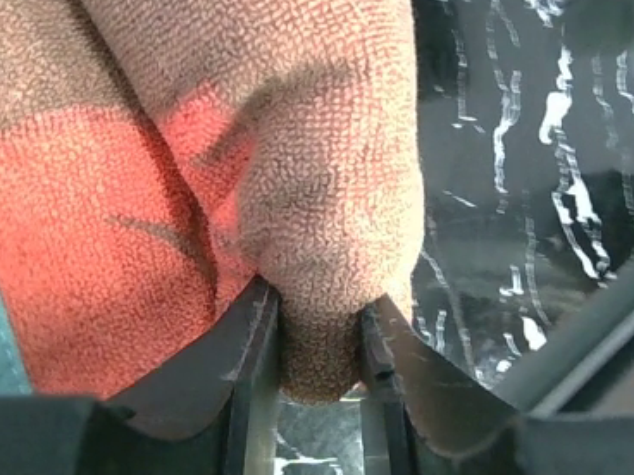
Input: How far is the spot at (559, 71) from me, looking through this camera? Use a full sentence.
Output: The spot at (559, 71) appears at a camera distance of 25 centimeters.
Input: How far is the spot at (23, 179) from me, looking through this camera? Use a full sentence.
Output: The spot at (23, 179) appears at a camera distance of 13 centimeters.
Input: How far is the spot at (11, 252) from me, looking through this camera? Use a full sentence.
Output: The spot at (11, 252) appears at a camera distance of 13 centimeters.
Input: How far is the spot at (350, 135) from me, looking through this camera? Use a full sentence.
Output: The spot at (350, 135) appears at a camera distance of 11 centimeters.
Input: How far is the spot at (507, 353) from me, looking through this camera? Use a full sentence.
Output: The spot at (507, 353) appears at a camera distance of 24 centimeters.
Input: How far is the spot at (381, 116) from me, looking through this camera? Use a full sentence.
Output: The spot at (381, 116) appears at a camera distance of 12 centimeters.
